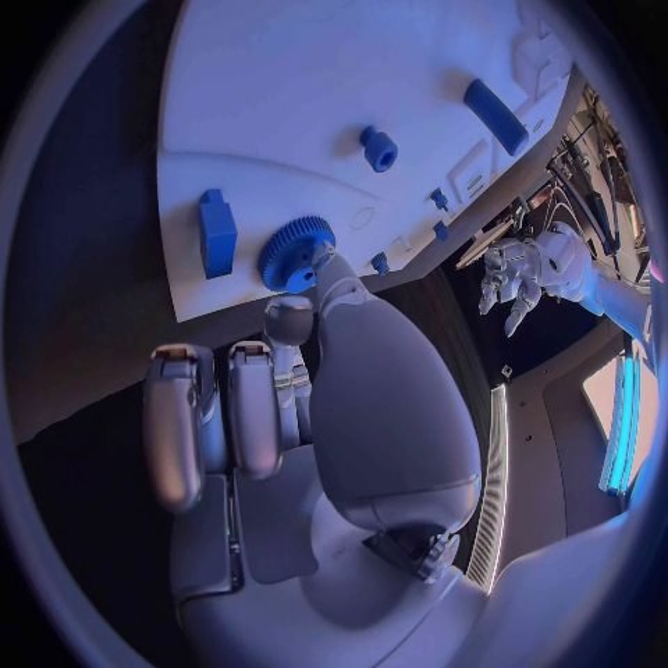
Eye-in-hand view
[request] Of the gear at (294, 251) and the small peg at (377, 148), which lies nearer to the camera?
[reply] The small peg
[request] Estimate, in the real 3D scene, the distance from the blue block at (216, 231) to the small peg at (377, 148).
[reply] 6.8 centimetres
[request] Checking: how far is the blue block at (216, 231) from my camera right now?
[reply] 5.8 centimetres
